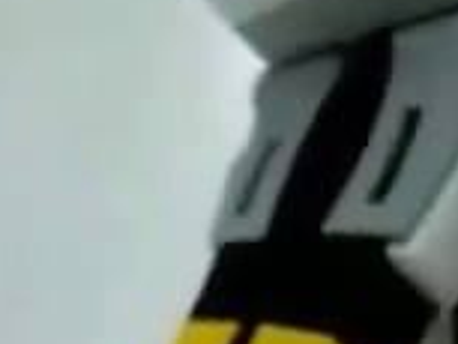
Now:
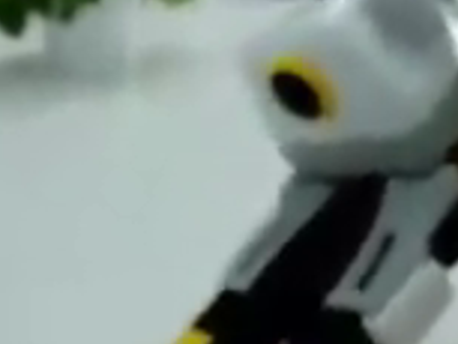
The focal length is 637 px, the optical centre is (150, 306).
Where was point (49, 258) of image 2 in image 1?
out of view
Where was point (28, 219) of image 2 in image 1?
out of view
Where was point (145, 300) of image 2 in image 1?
out of view
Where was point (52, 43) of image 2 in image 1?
out of view
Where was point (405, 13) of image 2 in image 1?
moved
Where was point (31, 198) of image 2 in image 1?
out of view
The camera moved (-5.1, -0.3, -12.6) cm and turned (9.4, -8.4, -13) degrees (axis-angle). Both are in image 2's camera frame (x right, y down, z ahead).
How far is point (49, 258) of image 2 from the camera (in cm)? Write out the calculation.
In image 1: out of view, so can't triangulate
Estimated depth ≈ 44.3 cm
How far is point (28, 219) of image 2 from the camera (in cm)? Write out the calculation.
In image 1: out of view, so can't triangulate
Estimated depth ≈ 49.4 cm
